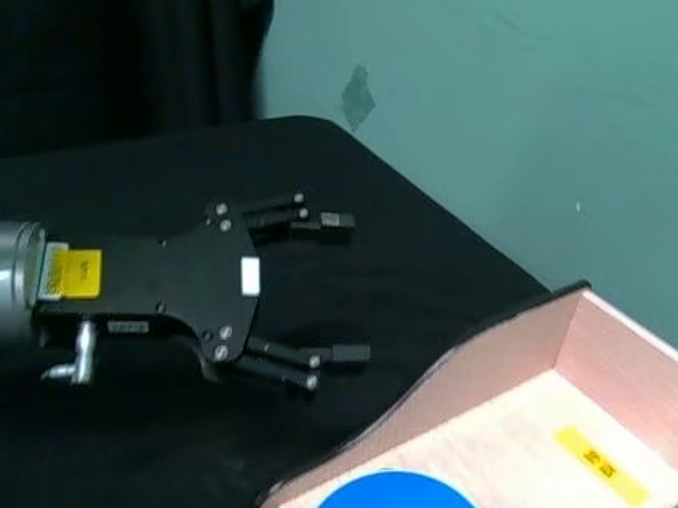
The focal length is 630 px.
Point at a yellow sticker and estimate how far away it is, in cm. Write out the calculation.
Pixel: (80, 272)
Opposite edges: (48, 273), (100, 275)
Apparent span = √((100 − 48)² + (275 − 273)²) = 52 px
Actual span ≈ 2.2 cm
Distance = focal length × actual span / apparent span = 630 × 2.2 / 52 = 26.7 cm
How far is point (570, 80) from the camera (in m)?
0.479
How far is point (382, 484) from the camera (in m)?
0.151
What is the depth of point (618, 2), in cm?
42.7
